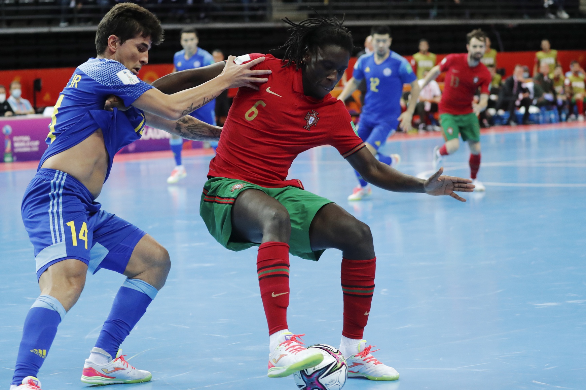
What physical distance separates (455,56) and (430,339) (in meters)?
7.37

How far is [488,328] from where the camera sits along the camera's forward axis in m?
4.28

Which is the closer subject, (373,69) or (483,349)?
(483,349)

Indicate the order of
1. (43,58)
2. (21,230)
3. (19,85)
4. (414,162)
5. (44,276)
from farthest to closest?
1. (43,58)
2. (19,85)
3. (414,162)
4. (21,230)
5. (44,276)

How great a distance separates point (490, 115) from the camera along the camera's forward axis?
821 inches

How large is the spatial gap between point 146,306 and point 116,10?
53.9 inches

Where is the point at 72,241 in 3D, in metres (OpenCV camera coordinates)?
(-0.93, 0.19, 3.28)

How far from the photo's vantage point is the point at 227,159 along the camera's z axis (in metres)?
3.79

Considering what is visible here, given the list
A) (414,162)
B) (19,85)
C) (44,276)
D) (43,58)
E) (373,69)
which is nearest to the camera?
(44,276)

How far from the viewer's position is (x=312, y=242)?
12.0 ft

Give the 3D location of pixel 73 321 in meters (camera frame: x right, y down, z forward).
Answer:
(-1.32, 0.76, 4.68)

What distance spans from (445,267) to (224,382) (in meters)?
2.74

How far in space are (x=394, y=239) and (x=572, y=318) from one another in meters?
2.78

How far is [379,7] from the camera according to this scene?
22.4m

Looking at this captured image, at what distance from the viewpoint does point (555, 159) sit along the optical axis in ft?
42.5

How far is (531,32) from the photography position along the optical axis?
26858mm

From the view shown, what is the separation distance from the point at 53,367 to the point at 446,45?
73.3ft

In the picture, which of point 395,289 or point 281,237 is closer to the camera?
point 281,237

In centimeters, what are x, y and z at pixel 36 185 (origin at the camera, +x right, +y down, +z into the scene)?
(-111, -4, 336)

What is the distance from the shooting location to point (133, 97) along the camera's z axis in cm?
337

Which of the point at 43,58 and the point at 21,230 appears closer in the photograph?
the point at 21,230

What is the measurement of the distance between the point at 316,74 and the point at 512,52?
75.7ft

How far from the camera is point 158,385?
356 cm
